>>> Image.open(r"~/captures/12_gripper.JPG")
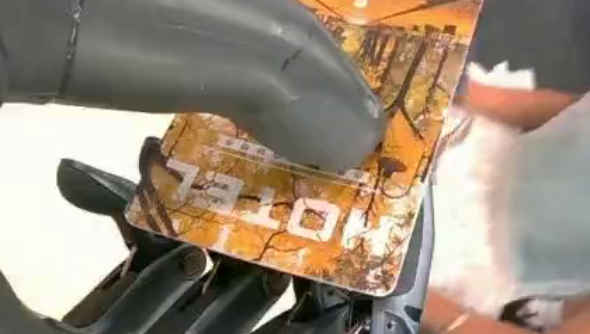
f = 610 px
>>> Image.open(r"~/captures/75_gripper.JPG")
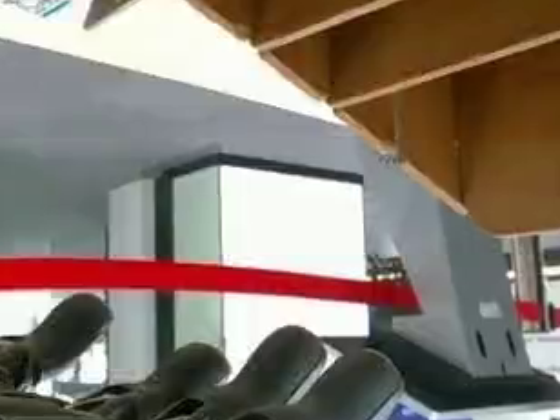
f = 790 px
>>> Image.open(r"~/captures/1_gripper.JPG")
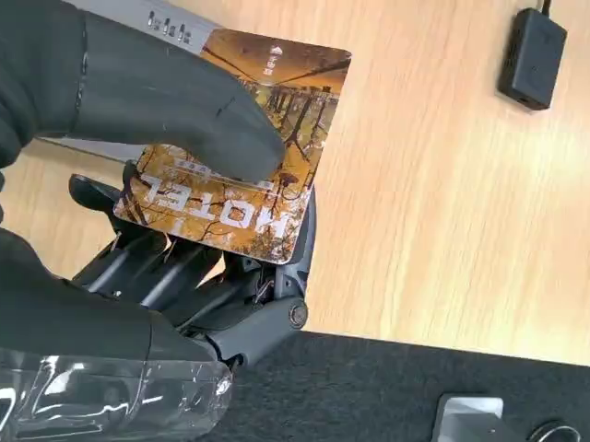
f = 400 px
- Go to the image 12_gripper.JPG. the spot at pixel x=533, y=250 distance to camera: 36.5 in.
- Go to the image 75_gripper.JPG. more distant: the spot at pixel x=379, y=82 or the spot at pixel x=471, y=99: The spot at pixel x=471, y=99.
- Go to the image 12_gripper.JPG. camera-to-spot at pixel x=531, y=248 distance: 36.4 in.
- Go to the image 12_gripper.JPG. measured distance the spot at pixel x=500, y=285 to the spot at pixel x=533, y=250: 3.3 in.
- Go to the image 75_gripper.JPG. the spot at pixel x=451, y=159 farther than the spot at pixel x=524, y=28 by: 2.8 in.
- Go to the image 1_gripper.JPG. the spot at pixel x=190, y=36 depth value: 8.6 in.
